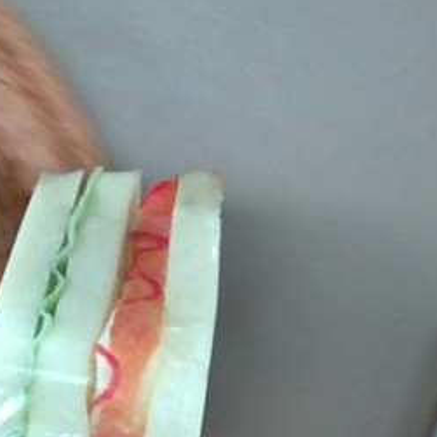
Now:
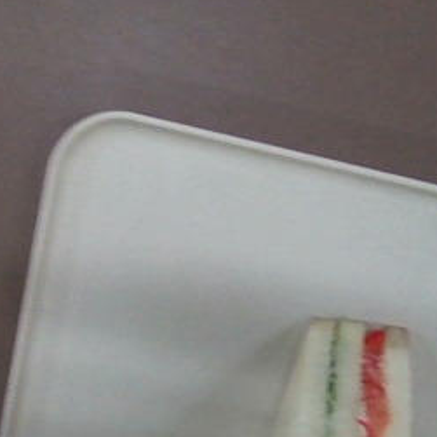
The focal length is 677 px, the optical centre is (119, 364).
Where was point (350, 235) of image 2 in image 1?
out of view
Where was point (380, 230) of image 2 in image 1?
out of view
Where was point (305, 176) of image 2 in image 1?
out of view
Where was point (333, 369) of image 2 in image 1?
out of view
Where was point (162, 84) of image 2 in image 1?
out of view
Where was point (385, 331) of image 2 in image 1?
out of view
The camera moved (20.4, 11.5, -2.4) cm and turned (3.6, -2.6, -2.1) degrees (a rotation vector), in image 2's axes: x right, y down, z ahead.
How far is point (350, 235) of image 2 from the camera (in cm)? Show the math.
Match in image 1: out of view, so can't triangulate
Depth by eye ≈ 32.2 cm
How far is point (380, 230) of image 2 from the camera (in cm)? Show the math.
Match in image 1: out of view, so can't triangulate
Depth by eye ≈ 32.0 cm
